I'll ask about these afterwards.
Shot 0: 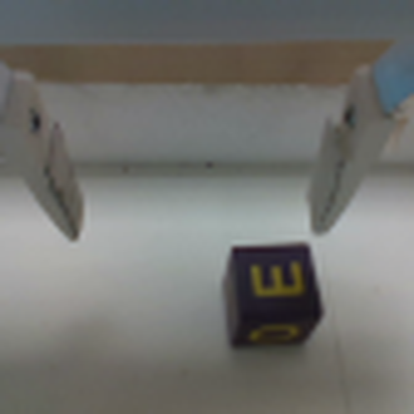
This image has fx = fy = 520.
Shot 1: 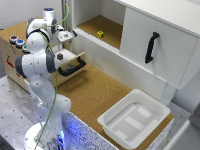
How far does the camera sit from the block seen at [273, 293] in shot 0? 21.7cm
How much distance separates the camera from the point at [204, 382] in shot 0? 22.9cm
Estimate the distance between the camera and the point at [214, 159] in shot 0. 29.0cm
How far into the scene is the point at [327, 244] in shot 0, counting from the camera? 27.2cm
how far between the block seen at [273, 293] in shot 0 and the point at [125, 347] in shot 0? 7.2cm
